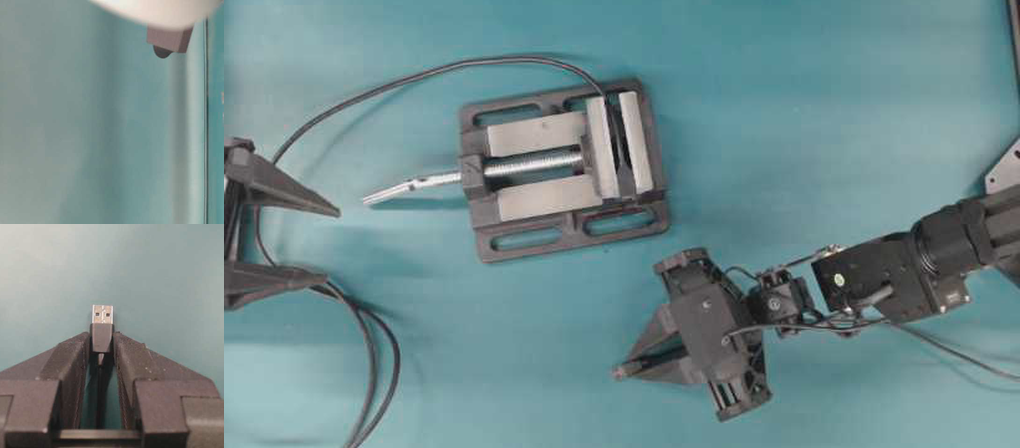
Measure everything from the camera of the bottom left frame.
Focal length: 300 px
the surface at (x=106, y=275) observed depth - 16.6 centimeters
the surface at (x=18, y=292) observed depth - 15.8 centimeters
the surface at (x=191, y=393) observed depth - 8.1 centimeters
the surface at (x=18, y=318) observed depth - 15.4 centimeters
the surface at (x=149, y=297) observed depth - 16.3 centimeters
